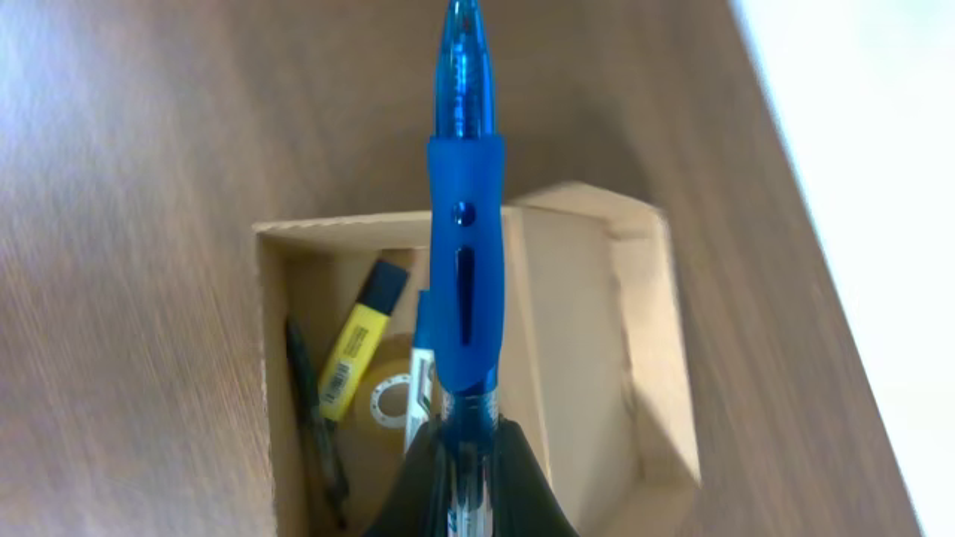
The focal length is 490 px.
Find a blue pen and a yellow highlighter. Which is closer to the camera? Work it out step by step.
Blue pen: at (466, 318), depth ≈ 7.7 cm
Yellow highlighter: at (360, 337), depth ≈ 31.9 cm
Compare the depths: 7.7 < 31.9
Closer to the camera: blue pen
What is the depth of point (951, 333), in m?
0.355
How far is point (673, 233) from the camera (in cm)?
39.8
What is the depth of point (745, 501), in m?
0.385
